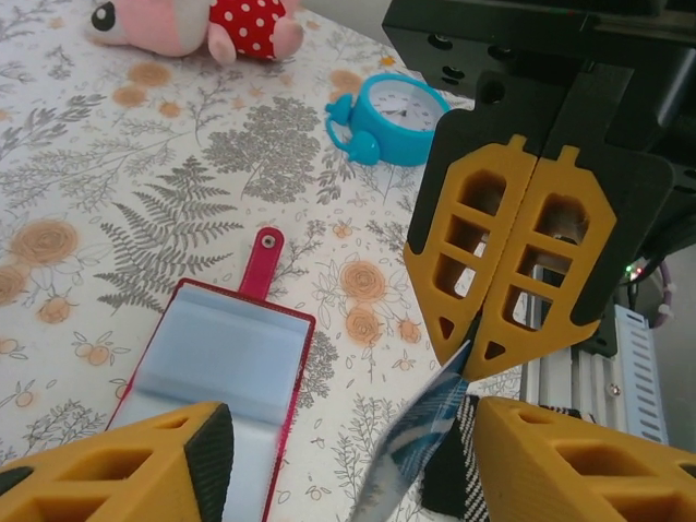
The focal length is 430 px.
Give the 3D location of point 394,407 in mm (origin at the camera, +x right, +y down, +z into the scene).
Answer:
(33, 105, 306)

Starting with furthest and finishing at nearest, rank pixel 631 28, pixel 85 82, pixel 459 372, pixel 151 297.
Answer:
pixel 85 82 → pixel 151 297 → pixel 459 372 → pixel 631 28

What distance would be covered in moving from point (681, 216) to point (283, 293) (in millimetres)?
302

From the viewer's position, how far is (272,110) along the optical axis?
450 mm

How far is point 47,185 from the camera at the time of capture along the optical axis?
328 millimetres

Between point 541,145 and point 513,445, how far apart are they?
66 millimetres

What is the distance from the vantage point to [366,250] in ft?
1.24

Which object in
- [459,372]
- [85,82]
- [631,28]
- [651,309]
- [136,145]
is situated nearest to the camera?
[631,28]

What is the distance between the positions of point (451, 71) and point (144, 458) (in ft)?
0.40

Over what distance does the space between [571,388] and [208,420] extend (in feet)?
1.17

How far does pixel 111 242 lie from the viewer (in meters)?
0.32

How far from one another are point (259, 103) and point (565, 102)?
40.6 cm

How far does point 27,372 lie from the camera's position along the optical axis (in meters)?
0.25

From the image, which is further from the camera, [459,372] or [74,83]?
[74,83]

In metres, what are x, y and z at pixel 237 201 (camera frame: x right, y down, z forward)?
(-0.096, -0.051, 0.369)

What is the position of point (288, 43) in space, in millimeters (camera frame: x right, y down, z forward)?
(-64, -236, 462)

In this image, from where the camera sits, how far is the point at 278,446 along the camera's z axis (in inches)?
10.37

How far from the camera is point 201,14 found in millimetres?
425

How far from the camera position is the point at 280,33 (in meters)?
0.46

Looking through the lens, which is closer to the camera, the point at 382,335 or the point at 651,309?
the point at 382,335

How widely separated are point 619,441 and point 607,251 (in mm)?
42

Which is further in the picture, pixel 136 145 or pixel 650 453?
pixel 136 145

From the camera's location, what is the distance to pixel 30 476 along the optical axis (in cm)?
6.1
